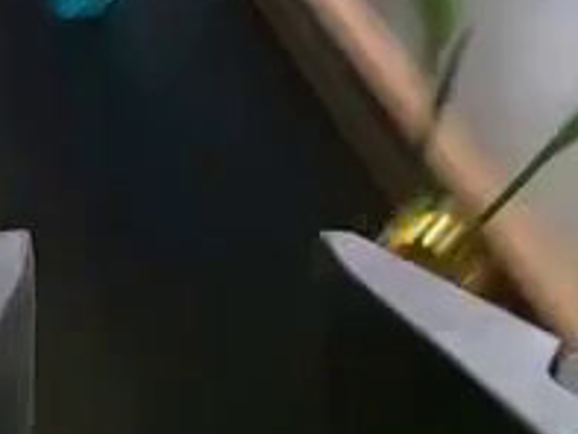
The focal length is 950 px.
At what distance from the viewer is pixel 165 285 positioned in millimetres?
538

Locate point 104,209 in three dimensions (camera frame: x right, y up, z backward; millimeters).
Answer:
(-111, 4, -565)

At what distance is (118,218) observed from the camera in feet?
1.846

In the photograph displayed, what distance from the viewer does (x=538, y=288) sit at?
52.3cm

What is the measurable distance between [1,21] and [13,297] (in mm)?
616

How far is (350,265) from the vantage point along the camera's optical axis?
9.9 centimetres

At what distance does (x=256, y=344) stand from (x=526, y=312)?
0.448 ft

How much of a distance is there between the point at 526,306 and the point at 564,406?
1.502 ft

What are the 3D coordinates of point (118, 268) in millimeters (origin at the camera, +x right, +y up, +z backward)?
(-97, -30, -543)

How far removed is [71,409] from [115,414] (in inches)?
0.92

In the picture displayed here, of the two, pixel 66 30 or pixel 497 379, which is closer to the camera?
pixel 497 379

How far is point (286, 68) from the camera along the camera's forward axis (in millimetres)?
630

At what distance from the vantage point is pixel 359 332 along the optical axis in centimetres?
9.6

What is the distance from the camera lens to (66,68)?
0.630 metres

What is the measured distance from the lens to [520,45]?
5.974ft

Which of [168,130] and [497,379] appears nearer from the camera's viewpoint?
[497,379]

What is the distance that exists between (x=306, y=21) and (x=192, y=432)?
28.8 cm

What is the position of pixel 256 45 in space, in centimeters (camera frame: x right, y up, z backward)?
(-2.2, 11.5, -64.1)

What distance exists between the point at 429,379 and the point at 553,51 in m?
1.815

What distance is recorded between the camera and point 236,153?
58.9cm
